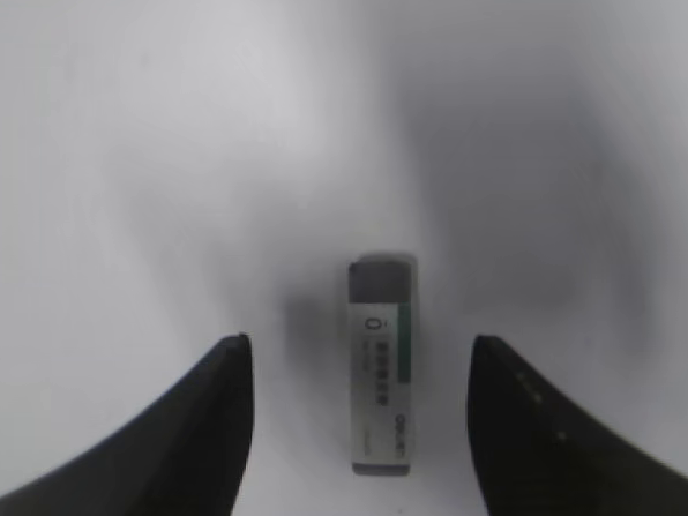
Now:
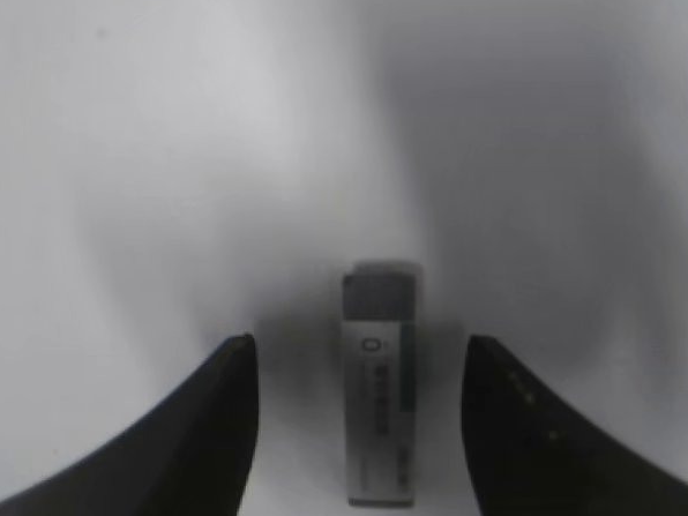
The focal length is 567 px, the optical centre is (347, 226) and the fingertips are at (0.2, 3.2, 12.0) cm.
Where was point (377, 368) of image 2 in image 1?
[378, 344]
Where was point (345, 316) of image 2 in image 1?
[351, 299]
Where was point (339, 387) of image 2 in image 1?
[346, 360]
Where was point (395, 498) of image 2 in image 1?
[394, 462]
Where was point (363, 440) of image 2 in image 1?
[365, 409]
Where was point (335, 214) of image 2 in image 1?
[343, 209]
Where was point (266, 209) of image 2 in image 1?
[284, 204]
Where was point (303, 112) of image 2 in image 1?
[319, 119]
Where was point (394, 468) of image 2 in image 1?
[393, 435]
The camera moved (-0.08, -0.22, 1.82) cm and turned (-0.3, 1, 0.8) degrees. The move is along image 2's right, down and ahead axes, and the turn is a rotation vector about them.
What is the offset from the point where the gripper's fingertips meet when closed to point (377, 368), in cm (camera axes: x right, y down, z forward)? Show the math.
Same point in image 1: (378, 344)
Lens distortion: small
Corrected for the turn = (378, 344) rotated by (0.3, -1, -0.8) degrees = (370, 340)
Parallax in y = 340 − 368 = -28 px
Pixels from centre = 340 − 226 = 114 px
Depth = (focal length × move down − pixels from centre × move ahead) / parallax = (567 × (-0.22) − 114 × 1.82) / (-28) = (-124.74 − 207.48) / (-28) = -332.22 / (-28) = 11.9 cm
Right of the camera = (x − centre x) × depth / focal length = (377 − 347) × 11.9 / 567 = 0.6 cm
Down from the camera = (y − centre y) × depth / focal length = (368 − 226) × 11.9 / 567 = 3.0 cm
Offset = (right, down, depth) − fingertips = (0.6, 3.0, 11.9) − (0.2, 3.2, 12.0) = (0.4, -0.2, -0.1) cm
Between the fingers? yes
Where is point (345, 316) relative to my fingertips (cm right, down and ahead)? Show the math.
Same point in image 1: (351, 299)
Lens distortion: small
Corrected for the turn = (351, 299) rotated by (0.3, -1, -0.8) degrees = (342, 296)
Parallax in y = 296 − 316 = -20 px
Pixels from centre = 296 − 226 = 70 px
Depth = (focal length × move down − pixels from centre × move ahead) / parallax = (567 × (-0.22) − 70 × 1.82) / (-20) = (-124.74 − 127.4) / (-20) = -252.14 / (-20) = 12.6 cm
Right of the camera = (x − centre x) × depth / focal length = (345 − 347) × 12.6 / 567 = 0.0 cm
Down from the camera = (y − centre y) × depth / focal length = (316 − 226) × 12.6 / 567 = 2.0 cm
Offset = (right, down, depth) − fingertips = (0.0, 2.0, 12.6) − (0.2, 3.2, 12.0) = (-0.2, -1.2, 0.6) cm
Between the fingers? maybe
